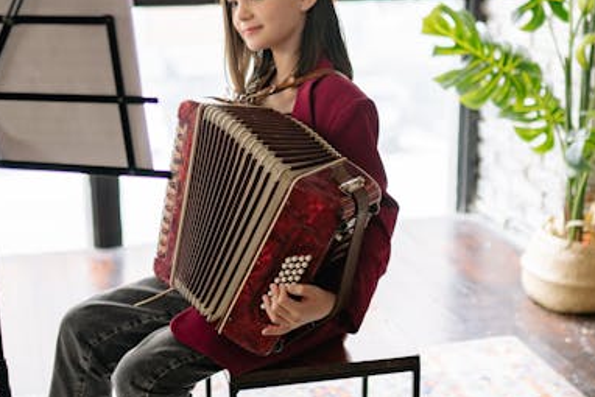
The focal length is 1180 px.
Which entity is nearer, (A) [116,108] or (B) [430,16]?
(A) [116,108]

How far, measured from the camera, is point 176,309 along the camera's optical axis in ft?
7.46

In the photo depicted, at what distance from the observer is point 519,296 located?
12.0 feet

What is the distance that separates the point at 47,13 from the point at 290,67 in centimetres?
47

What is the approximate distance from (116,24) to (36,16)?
0.44ft

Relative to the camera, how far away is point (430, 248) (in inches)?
161

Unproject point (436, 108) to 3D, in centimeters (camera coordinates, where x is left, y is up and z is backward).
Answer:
(-52, 34, -441)

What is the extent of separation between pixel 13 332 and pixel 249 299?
1707 millimetres

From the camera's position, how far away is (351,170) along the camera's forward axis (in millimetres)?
1822

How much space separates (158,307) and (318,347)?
0.36 metres

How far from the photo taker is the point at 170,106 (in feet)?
13.3

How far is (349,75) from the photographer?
218 centimetres

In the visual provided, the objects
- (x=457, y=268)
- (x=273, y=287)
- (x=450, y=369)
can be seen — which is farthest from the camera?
(x=457, y=268)

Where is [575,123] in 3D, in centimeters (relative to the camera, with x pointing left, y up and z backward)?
(-84, 23, -355)

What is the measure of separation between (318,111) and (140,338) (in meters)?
0.58

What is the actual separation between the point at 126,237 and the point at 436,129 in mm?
1232

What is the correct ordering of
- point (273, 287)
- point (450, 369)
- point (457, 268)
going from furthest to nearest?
point (457, 268) → point (450, 369) → point (273, 287)

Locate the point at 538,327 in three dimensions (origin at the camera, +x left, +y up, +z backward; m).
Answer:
(-0.70, -0.38, -3.41)

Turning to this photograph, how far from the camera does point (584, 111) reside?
3439mm

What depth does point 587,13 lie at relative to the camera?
133 inches

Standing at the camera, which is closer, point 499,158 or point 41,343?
point 41,343

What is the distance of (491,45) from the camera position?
3.44 metres

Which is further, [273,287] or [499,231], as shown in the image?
[499,231]
